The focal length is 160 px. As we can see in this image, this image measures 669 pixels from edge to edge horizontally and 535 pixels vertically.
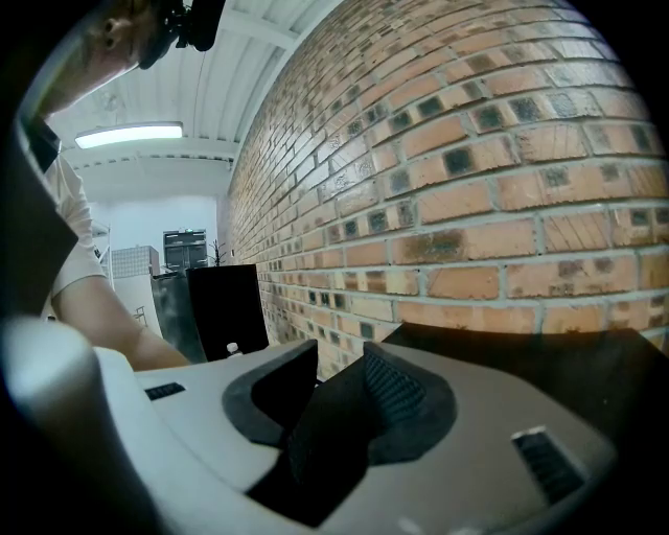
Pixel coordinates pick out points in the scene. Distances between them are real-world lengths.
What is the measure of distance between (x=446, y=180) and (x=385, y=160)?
5.02 inches

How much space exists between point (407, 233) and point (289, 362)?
10.36 inches

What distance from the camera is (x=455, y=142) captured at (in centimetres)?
17.4

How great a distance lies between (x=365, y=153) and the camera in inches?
11.81

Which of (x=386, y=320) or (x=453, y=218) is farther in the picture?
(x=386, y=320)

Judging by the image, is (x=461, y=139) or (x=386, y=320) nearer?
(x=461, y=139)

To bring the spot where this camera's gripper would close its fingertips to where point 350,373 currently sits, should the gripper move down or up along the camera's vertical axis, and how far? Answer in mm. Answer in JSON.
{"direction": "down", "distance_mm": 66}

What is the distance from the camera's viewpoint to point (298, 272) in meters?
0.570

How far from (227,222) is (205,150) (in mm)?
1146

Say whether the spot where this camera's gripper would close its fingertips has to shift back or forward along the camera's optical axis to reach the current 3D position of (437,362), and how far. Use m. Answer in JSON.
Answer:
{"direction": "back", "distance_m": 0.038}

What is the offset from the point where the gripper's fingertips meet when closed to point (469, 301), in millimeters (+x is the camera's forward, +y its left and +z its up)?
(88, -211, -4)

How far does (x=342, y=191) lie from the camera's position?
0.364m

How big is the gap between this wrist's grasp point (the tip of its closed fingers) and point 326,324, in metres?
0.395

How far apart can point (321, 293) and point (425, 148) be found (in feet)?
1.429

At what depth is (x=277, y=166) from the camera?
0.633 metres

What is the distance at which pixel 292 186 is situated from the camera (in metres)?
0.544

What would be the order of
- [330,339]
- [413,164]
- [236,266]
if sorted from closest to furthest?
[413,164]
[330,339]
[236,266]

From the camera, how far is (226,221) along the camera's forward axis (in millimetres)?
2353

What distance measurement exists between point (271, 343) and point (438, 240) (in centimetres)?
119.5

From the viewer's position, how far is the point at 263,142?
77.3 cm

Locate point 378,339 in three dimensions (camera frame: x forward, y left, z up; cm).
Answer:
(33.1, -9.8, -17.1)

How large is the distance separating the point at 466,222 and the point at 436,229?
4.8 centimetres

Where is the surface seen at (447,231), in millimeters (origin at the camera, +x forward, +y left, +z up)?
(212, -174, 50)

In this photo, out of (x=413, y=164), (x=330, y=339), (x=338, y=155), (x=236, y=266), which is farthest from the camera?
(x=236, y=266)

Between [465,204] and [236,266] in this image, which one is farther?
[236,266]

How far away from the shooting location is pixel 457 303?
209mm

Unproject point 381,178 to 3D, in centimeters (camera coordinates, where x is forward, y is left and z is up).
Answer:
(28.4, -9.0, 17.0)
